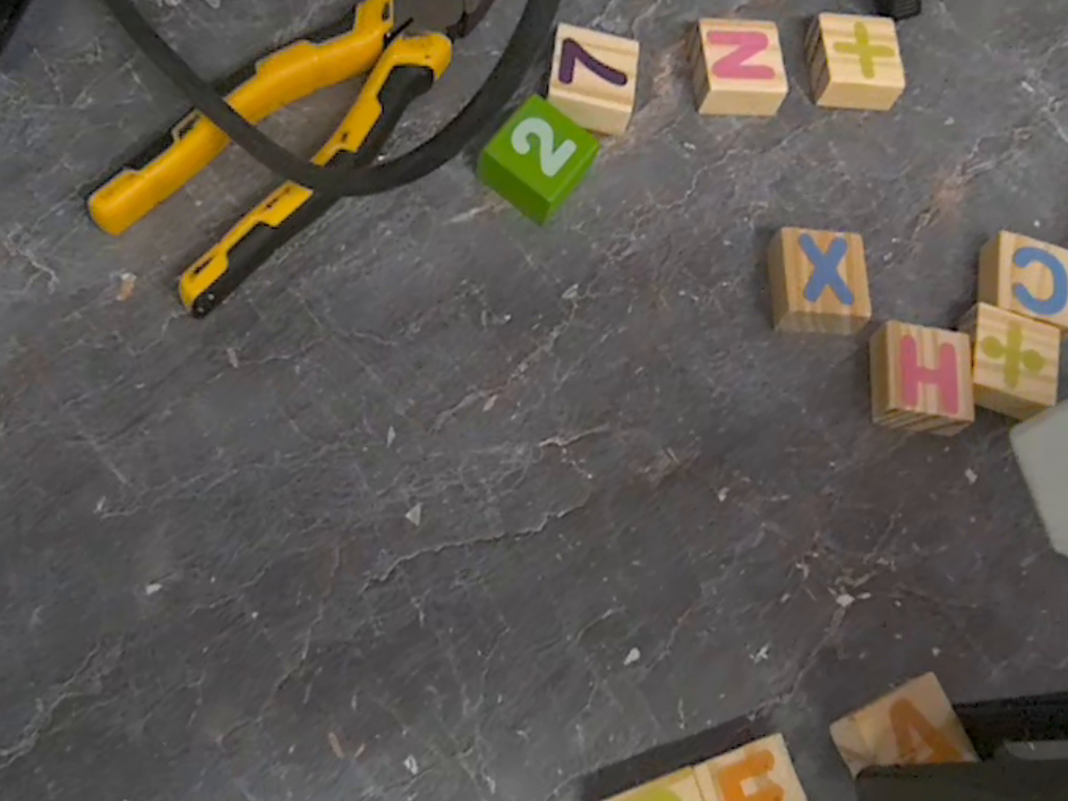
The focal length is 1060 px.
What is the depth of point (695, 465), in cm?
33.6
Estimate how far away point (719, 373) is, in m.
0.349
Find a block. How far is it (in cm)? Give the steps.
Pixel: (910, 733)
Edges: (848, 767), (955, 713)
Size in the image = √((955 − 848)² + (767 − 713)²) = 120 px
Actual size ≈ 3.7 cm
Distance = focal length × actual size ÷ size in the image = 1060 × 3.7 ÷ 120 = 32.7 cm
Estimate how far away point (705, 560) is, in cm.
32.6
